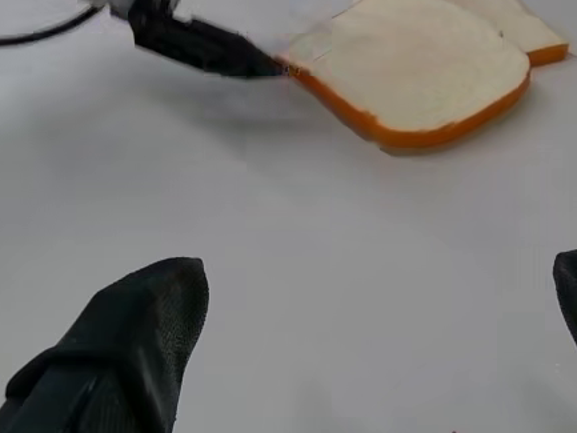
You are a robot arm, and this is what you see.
How far apart, point to point, are the point at (492, 161) and the point at (115, 369)? (Unit: mm)
=> 235
Does the point at (492, 161) or the point at (115, 369) sit farther from the camera?
=> point at (492, 161)
What is the distance between the point at (472, 9) and the point at (289, 424), measured point to point? (Unit: mm)
=> 291
Estimate how far from the lens the point at (351, 405) is. (Unit: mm)
=> 182
Please compare the point at (67, 343) and the point at (367, 375) and say which is nearer to the camera.
=> point at (67, 343)
does the camera sit more than 370 millimetres from the point at (289, 424)
(Y/N)
=> N
If I'm looking through this camera, how far away is the point at (472, 9)? (Unit: mm)
=> 342
